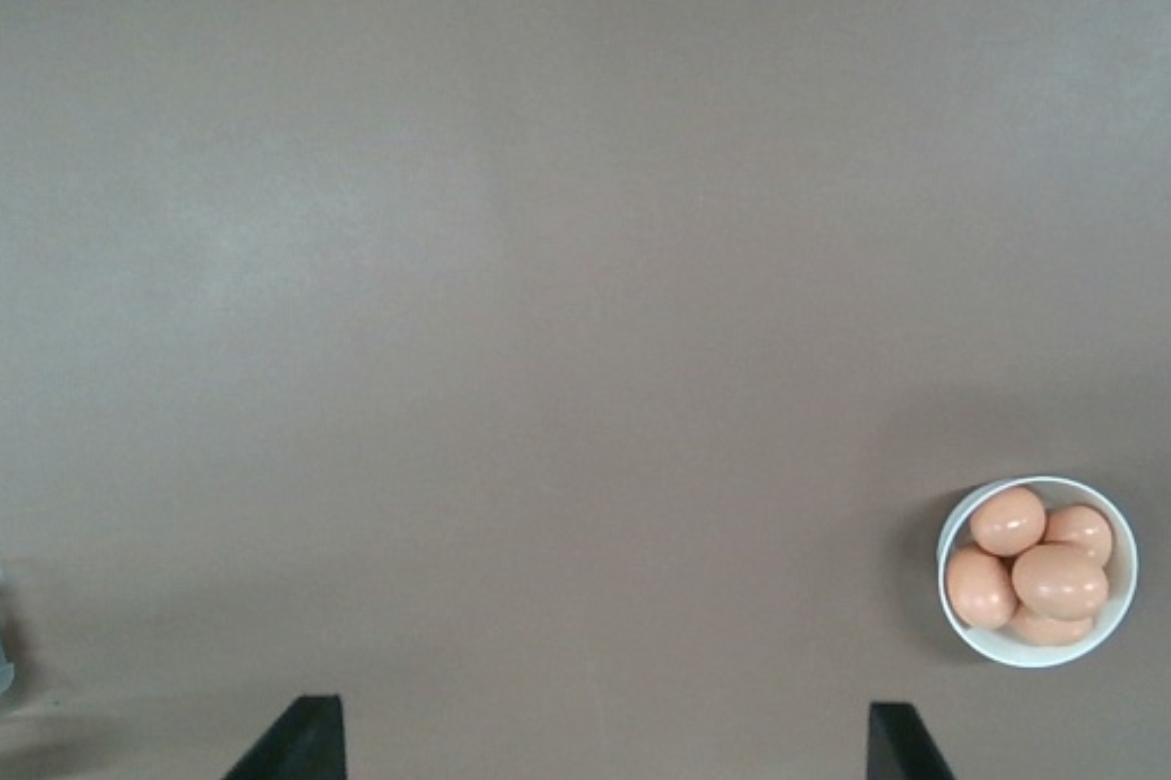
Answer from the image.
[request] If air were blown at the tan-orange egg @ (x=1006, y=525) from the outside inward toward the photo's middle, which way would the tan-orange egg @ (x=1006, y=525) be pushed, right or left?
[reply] Left.
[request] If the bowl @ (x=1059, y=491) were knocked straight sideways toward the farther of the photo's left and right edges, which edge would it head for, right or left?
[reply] Left.
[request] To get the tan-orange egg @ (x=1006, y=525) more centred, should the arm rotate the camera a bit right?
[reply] Yes.
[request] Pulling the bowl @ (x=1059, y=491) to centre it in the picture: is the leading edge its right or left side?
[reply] Left.
